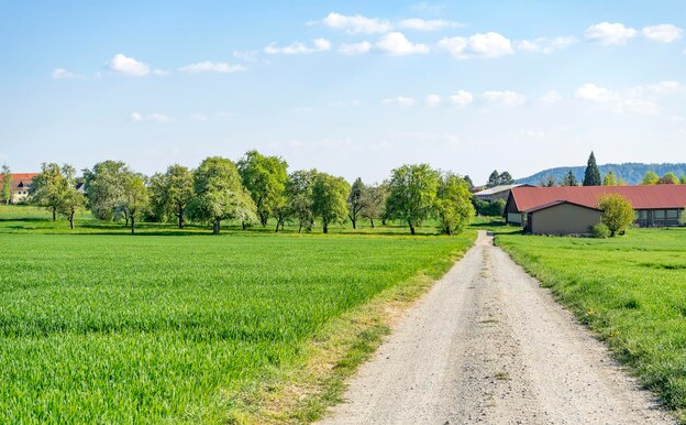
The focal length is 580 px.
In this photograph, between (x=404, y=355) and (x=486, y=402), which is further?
(x=404, y=355)

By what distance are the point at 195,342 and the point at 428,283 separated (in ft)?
53.2

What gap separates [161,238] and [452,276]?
56.6m

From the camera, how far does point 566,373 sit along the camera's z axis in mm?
10380

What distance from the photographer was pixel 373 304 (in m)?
18.6

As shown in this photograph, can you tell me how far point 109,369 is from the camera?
9.04 meters

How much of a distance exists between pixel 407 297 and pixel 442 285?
4859 millimetres

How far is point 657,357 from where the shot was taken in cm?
1079

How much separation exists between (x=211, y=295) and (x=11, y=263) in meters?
22.9

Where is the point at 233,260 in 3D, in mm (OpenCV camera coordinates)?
(-7130, 3123, 37684)

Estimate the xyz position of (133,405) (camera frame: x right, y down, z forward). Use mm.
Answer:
(-2659, 2450, 7337)

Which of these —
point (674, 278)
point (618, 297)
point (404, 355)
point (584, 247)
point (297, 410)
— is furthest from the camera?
point (584, 247)

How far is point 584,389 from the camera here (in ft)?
30.9

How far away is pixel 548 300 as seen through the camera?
20.8m

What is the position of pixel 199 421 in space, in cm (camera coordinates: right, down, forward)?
(-183, 265, 736)

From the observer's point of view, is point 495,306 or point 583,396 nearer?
point 583,396

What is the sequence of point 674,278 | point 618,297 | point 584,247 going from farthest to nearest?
1. point 584,247
2. point 674,278
3. point 618,297

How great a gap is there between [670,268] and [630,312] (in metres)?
20.7

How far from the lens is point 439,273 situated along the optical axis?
98.9 ft

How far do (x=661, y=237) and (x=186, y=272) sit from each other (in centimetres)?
7157

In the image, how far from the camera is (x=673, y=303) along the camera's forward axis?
54.3ft

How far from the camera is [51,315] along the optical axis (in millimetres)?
15028
